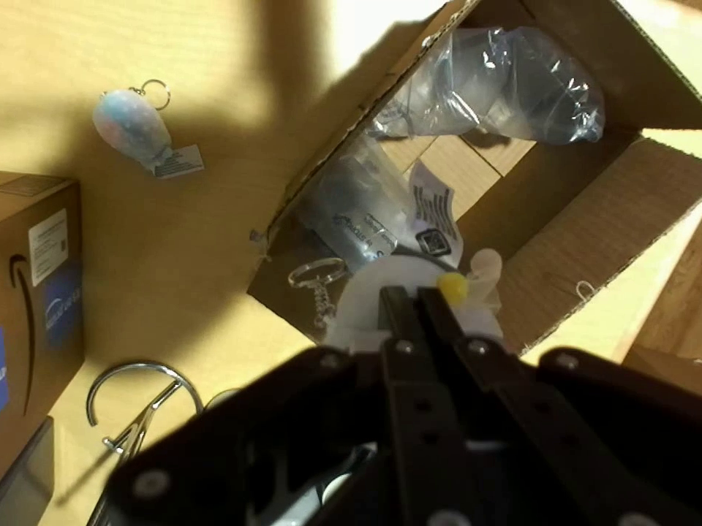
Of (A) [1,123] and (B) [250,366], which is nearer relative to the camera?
(A) [1,123]

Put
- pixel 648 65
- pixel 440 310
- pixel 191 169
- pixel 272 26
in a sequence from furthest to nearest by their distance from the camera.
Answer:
pixel 191 169 → pixel 272 26 → pixel 648 65 → pixel 440 310

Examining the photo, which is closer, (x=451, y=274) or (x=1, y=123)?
(x=451, y=274)

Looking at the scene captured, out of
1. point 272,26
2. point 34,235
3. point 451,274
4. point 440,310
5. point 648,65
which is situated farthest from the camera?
point 272,26

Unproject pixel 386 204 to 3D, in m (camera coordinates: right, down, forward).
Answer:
(0.026, -0.045, 0.409)

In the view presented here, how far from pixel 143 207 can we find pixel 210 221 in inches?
2.71

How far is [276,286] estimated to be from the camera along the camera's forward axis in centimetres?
36.0

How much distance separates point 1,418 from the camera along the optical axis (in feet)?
1.326

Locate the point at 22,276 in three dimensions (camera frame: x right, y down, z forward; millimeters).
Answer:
(-263, 11, 411)

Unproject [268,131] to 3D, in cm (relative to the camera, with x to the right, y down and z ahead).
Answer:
(-8.2, -13.0, 52.4)

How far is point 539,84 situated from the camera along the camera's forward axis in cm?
38.8

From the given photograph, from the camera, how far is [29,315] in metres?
0.433

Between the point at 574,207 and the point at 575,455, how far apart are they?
0.368 metres

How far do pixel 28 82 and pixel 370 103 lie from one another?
12.67 inches

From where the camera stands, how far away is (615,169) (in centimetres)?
41.2

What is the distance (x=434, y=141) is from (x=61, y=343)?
16.50 inches

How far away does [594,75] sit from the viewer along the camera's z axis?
0.390m

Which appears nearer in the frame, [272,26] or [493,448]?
[493,448]

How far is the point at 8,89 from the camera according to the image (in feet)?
1.593

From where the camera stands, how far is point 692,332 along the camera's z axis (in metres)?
1.627

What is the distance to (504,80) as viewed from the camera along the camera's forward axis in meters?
0.384

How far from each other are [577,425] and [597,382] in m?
0.025

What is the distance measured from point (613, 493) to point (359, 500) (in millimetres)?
36
